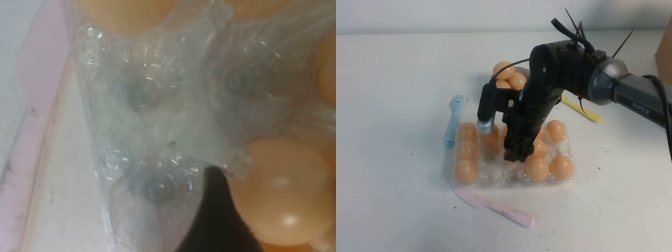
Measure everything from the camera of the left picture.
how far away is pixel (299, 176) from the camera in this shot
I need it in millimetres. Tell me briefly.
Approximately 120mm.
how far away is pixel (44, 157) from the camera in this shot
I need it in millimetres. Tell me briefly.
Approximately 161mm.
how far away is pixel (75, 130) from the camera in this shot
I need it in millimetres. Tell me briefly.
Approximately 160mm.
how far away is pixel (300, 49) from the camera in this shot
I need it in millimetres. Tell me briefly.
Approximately 143mm.
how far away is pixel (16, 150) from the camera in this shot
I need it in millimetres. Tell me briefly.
Approximately 161mm.
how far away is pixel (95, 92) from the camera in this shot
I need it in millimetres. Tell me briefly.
Approximately 157mm.
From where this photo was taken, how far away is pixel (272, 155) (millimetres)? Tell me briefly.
It's about 127mm away.
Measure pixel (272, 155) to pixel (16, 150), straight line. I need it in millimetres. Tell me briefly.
Around 122mm.
